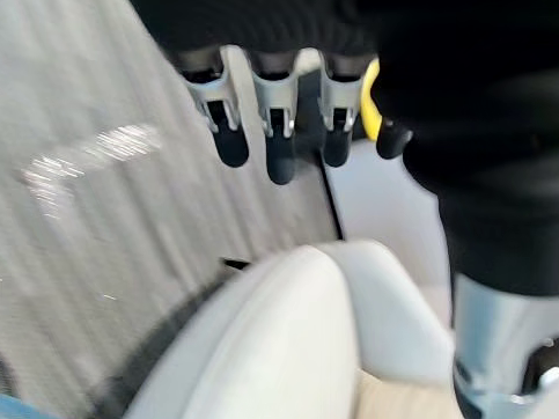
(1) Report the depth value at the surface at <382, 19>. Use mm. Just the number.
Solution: 54
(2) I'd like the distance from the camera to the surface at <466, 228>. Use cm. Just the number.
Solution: 6
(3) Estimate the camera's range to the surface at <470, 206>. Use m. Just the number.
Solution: 0.06
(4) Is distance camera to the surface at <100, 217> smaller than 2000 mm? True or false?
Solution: True.
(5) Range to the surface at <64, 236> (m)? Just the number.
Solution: 0.72
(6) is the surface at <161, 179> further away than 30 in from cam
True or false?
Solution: True.
